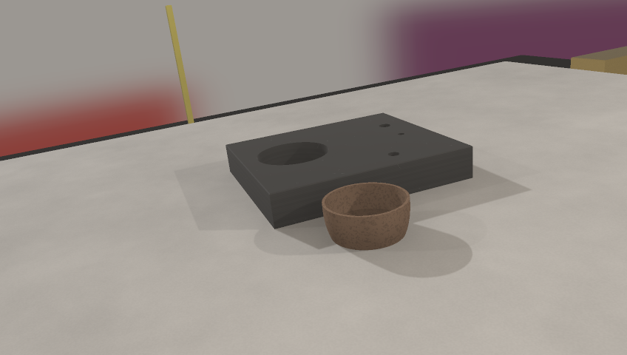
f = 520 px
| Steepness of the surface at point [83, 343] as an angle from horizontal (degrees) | 0 |
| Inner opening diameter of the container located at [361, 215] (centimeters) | 4 |
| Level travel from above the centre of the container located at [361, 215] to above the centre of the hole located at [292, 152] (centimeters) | 8 |
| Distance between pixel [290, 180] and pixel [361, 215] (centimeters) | 4 |
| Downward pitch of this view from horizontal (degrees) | 20 |
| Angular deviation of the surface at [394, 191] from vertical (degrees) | 2 |
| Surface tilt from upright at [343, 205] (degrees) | 8 |
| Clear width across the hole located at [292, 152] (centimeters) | 4 |
